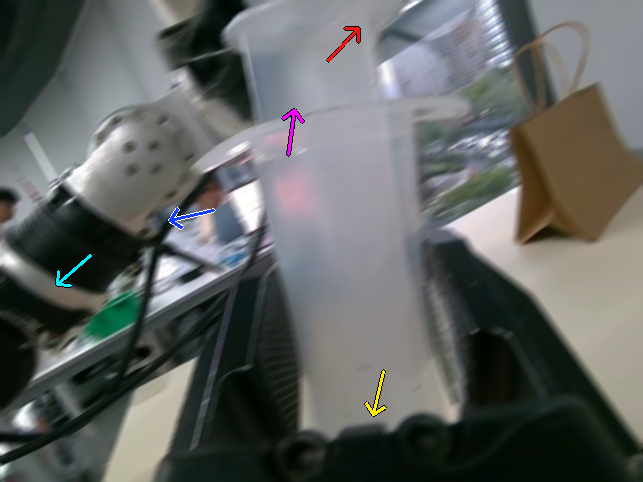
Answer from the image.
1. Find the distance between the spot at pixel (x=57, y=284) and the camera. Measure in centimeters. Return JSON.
{"value_cm": 20.5}
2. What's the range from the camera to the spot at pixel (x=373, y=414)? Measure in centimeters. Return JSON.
{"value_cm": 8.7}
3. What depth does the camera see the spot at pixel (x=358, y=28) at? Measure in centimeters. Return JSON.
{"value_cm": 7.8}
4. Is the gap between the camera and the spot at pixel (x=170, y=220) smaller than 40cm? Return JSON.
{"value": true}
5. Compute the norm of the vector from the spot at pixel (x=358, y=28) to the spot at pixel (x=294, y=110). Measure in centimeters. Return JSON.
{"value_cm": 2.0}
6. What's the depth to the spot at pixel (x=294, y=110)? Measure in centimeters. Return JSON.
{"value_cm": 8.2}
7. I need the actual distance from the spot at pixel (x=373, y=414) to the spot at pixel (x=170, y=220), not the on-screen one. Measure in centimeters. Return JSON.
{"value_cm": 19.2}
